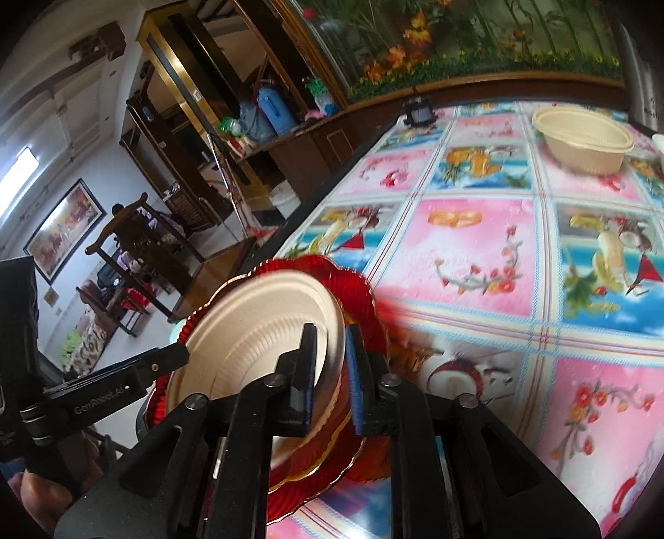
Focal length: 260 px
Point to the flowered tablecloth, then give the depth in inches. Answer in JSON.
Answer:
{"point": [477, 257], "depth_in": 7}
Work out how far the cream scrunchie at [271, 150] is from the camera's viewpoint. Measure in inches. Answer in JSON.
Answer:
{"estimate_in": null}
